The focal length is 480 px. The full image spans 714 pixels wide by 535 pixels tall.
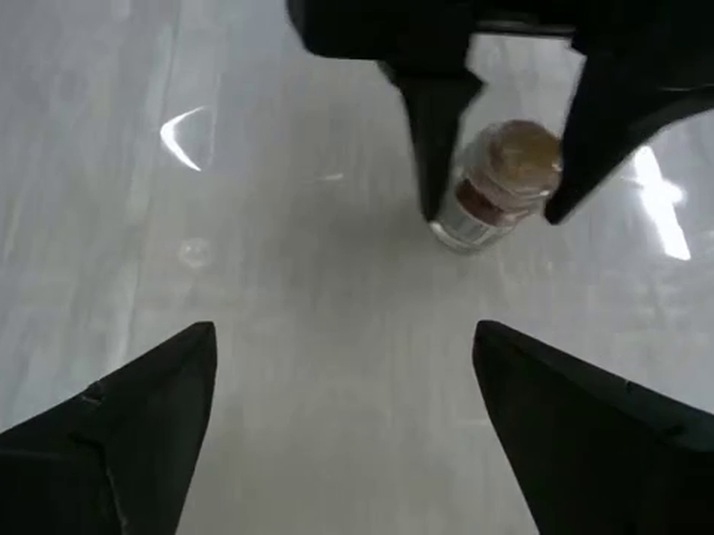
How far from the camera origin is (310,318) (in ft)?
0.681

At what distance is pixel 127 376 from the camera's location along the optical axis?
0.243 feet

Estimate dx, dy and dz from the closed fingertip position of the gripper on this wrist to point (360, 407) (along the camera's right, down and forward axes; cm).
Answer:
(0.1, 3.9, 9.0)

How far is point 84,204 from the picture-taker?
7.79 inches

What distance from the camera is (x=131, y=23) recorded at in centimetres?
24.3

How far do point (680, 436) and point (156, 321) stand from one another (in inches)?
6.80

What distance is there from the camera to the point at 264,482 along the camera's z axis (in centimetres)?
17.8

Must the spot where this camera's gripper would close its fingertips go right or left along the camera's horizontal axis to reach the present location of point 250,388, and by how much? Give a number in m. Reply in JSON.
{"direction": "left", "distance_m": 0.042}

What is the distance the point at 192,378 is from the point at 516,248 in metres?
0.203

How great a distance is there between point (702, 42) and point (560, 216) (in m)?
0.116

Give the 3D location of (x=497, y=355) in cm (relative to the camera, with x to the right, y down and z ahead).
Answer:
(2.8, 1.8, 10.0)

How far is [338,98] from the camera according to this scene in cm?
26.0

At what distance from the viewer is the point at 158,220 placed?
0.672 ft

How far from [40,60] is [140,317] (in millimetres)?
141

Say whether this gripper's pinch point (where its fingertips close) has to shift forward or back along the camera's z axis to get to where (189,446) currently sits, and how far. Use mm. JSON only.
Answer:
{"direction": "back", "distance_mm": 24}

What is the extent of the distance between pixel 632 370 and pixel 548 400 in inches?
7.47

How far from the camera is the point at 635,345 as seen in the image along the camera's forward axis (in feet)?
0.823

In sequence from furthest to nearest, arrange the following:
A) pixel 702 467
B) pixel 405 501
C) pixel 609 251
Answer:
pixel 609 251, pixel 405 501, pixel 702 467

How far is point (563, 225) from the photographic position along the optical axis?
0.269 meters

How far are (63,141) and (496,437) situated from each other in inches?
9.07

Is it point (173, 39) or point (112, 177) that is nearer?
point (112, 177)

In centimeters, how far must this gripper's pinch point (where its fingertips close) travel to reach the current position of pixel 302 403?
9.4

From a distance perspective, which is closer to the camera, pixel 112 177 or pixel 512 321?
pixel 112 177

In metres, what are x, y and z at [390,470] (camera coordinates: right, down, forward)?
(0.013, 0.080, 0.194)

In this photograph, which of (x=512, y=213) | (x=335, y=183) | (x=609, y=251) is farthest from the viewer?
(x=609, y=251)

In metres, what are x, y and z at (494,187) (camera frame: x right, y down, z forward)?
(0.055, -0.032, 0.203)
